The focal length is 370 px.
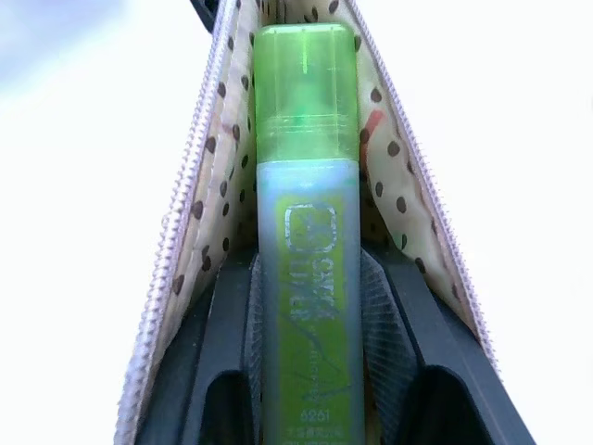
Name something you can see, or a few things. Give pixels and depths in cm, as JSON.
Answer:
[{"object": "green highlighter", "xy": [306, 232], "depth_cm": 7.9}]

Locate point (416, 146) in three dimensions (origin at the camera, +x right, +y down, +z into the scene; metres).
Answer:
(0.025, -0.016, 0.075)

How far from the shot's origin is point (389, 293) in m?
0.068

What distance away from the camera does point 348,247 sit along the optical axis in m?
0.079

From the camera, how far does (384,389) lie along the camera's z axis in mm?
68

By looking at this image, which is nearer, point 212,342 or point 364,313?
point 212,342

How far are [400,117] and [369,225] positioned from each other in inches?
1.09

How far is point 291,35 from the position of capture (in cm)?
8.1

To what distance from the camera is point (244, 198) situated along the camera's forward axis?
0.298 feet

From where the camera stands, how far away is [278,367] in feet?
0.256

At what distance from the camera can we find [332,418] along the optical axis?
78 millimetres

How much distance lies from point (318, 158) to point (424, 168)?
2.2 cm

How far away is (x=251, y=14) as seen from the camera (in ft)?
0.276

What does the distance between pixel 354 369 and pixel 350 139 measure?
0.050 m

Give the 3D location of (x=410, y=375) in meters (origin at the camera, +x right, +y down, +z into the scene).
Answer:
(0.019, 0.025, 0.058)

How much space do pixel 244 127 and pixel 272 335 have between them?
0.047 m
